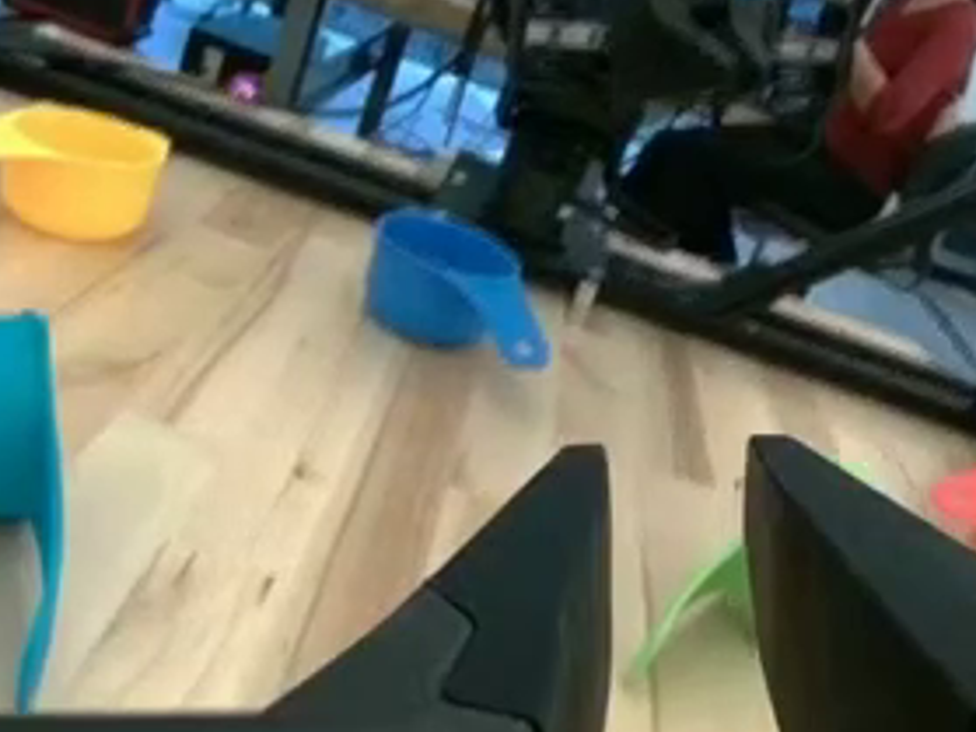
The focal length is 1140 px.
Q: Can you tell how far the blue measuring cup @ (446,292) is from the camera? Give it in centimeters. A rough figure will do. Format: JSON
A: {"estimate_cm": 59}
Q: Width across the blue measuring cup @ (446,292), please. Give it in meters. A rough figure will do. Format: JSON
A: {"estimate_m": 0.09}
